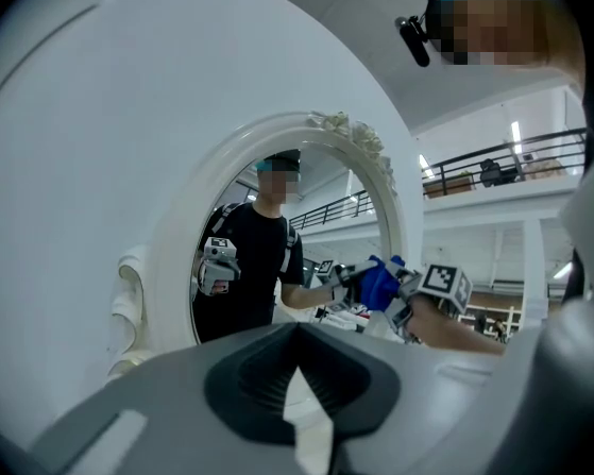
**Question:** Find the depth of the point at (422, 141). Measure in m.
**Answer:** 3.14 meters

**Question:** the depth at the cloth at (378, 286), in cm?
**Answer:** 35 centimeters

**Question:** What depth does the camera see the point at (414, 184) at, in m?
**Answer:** 0.60 meters

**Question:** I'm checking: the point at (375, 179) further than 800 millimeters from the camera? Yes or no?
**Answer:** No

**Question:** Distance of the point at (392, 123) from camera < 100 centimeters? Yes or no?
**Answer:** Yes

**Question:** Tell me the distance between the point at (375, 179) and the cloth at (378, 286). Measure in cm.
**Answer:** 27 centimeters

